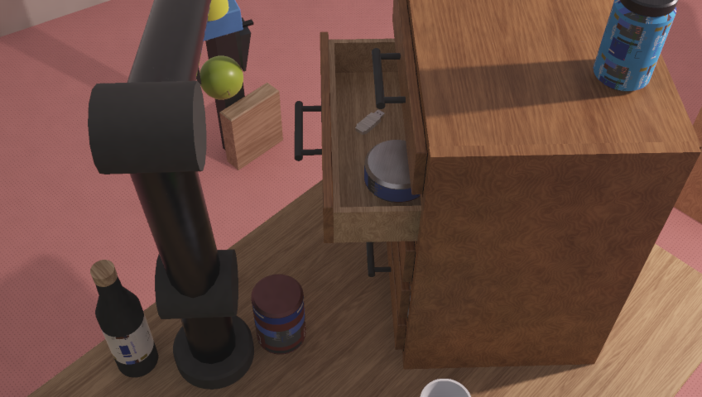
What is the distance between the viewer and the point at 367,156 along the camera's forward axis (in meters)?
1.019

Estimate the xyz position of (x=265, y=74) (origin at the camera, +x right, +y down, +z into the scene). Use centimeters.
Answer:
(-32.3, -47.0, 301.7)

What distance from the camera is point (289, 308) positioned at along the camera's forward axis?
111.4cm

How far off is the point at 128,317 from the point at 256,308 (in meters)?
0.172

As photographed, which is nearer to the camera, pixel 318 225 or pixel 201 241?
pixel 201 241

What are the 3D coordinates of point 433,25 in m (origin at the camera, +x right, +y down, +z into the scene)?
(0.100, -0.210, 0.968)

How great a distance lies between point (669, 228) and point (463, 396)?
69.12 inches

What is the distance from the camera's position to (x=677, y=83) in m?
3.009

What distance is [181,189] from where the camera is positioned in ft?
2.684

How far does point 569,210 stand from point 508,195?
7.9 centimetres

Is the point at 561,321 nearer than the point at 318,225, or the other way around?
the point at 561,321

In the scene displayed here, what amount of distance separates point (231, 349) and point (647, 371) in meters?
0.610

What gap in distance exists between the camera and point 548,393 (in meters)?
1.155

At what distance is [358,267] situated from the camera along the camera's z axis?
4.243 feet

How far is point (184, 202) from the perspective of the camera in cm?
83.6

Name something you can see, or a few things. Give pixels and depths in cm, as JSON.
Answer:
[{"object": "can", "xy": [389, 172], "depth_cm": 99.9}]

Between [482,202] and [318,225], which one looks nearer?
[482,202]

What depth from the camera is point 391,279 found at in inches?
47.69
